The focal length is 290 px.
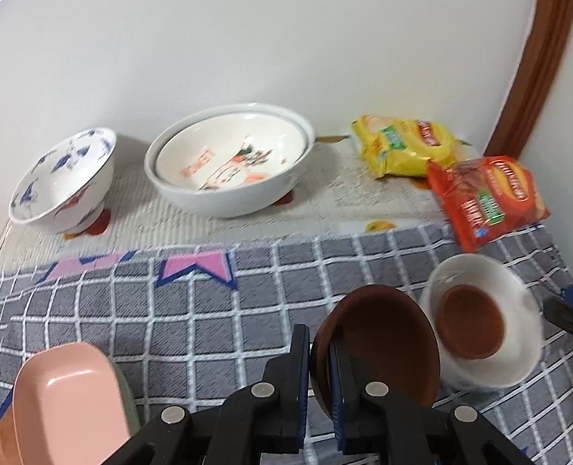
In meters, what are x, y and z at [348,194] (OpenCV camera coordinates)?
(0.077, -0.047, 0.353)

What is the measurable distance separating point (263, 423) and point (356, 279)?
21.5 cm

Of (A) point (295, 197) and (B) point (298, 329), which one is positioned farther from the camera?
(A) point (295, 197)

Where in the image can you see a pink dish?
(67, 413)

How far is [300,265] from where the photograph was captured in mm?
276

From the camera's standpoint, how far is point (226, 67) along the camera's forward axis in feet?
1.139

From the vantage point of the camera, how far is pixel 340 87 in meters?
0.396

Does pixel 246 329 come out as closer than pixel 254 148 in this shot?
Yes

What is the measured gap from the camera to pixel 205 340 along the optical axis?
232mm

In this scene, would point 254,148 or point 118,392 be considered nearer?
point 118,392

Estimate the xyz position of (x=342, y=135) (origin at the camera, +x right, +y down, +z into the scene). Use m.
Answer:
(0.088, -0.160, 0.450)

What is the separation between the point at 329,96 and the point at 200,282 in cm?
32.6

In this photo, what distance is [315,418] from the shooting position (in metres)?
0.185

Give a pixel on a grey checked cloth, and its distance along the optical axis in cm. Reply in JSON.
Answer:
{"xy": [180, 309], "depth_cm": 25.1}

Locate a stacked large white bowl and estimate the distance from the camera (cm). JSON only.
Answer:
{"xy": [227, 160], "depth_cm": 38.3}

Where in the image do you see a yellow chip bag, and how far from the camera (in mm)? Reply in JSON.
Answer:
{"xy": [404, 145], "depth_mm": 348}

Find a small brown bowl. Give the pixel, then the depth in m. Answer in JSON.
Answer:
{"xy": [387, 343], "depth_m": 0.131}

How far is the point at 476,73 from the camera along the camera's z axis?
0.384 meters

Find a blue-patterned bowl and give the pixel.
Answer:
(63, 183)

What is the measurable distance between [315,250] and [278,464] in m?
0.198

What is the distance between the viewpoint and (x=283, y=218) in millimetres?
322

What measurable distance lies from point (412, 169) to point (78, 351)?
16.74 inches

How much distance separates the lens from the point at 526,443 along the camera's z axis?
141 millimetres
